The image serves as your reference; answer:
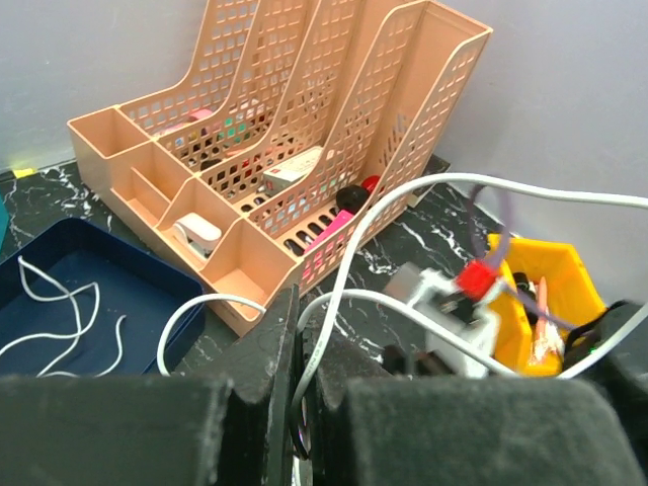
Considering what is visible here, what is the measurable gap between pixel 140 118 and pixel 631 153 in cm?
64.3

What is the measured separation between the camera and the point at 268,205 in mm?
496

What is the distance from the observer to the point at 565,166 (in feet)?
2.097

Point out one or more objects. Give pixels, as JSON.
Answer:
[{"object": "white cable", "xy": [347, 256]}]

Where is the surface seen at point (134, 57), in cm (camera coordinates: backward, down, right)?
(-57.9, -25.1, -25.7)

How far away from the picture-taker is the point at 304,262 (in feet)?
1.480

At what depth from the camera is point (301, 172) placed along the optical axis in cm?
59.0

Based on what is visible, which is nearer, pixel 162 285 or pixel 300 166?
pixel 162 285

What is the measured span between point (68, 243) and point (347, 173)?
1.203 feet

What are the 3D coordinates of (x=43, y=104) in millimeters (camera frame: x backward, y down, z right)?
(-535, -175, -356)

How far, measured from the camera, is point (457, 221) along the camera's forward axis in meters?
0.679

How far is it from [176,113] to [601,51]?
561 millimetres

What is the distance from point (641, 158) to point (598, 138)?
55 mm

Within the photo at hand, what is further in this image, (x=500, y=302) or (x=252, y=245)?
(x=500, y=302)

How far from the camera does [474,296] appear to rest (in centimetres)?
24.9

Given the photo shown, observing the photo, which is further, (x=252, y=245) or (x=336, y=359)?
(x=252, y=245)

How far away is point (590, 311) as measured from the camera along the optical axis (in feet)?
1.713

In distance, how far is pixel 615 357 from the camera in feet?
0.710
